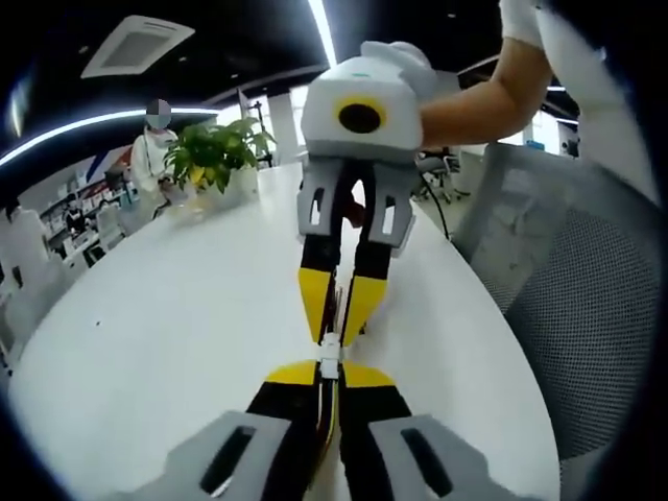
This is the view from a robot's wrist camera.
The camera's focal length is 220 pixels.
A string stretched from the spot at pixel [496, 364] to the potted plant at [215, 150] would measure 0.770 m.
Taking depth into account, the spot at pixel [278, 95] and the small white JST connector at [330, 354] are 6.073 m apart.
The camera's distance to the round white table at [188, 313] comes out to 0.232 m.
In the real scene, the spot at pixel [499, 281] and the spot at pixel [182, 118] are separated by 6.537 m, point to point.
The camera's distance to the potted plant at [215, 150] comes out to 0.549 m.
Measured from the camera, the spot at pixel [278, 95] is 4.318 m away.
